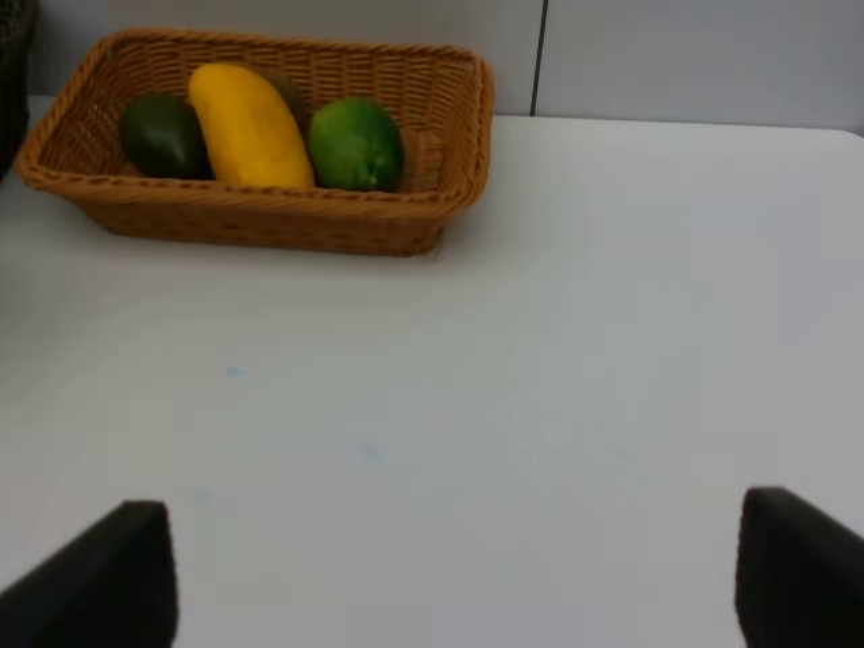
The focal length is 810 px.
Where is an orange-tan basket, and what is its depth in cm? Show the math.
Location: (272, 223)
Edges: (33, 126), (490, 156)
Apparent size = √((490 - 33)² + (156 - 126)²) = 458 px
True size ≈ 28.5 cm
Distance from the camera = focal length · true size / apparent size = 810 · 28.5 / 458 = 50.4 cm
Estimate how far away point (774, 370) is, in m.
0.479
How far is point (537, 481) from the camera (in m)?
0.425
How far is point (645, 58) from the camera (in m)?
0.620
